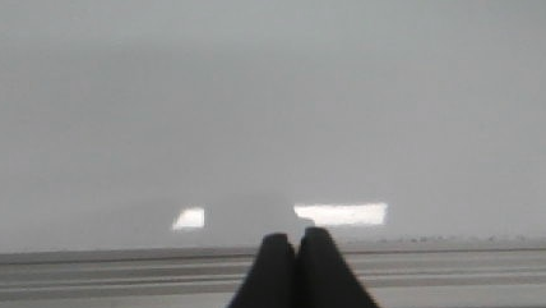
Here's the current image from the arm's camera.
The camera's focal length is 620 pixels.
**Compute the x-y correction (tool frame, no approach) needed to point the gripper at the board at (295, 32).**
0.1 centimeters to the left; 2.6 centimeters up

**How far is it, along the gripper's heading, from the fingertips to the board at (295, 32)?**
8.6 centimeters

